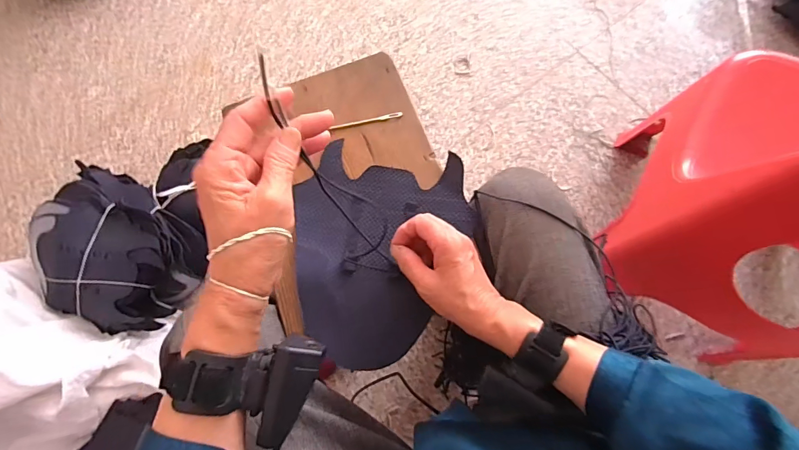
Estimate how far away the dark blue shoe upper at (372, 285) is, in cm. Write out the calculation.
Opposite edges: (341, 138), (341, 367)
Physical size ~ 25.5 cm
Size in the image = 367 - 138 = 229 px
Focal length ~ 410 px
Depth = focal length * physical size / size in the image = 410 * 25.5 / 229 = 45.7 cm
